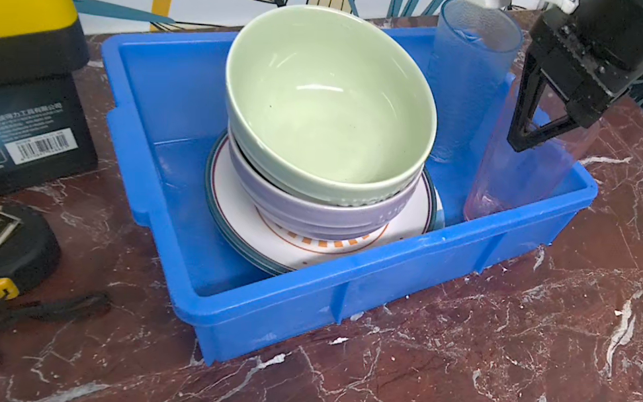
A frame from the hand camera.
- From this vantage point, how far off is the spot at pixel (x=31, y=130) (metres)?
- 0.394 m
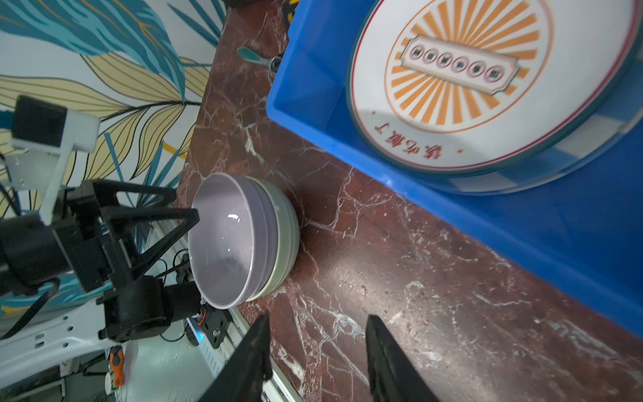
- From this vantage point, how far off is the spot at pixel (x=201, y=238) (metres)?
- 0.325 m
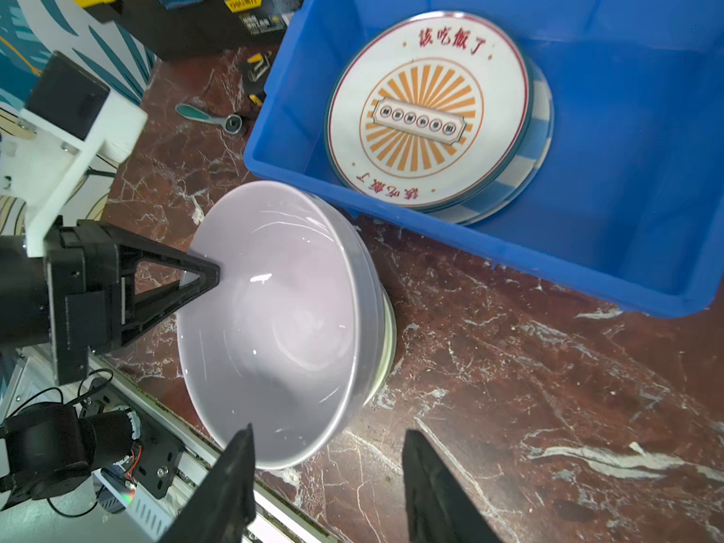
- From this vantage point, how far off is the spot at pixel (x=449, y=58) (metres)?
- 0.340 m
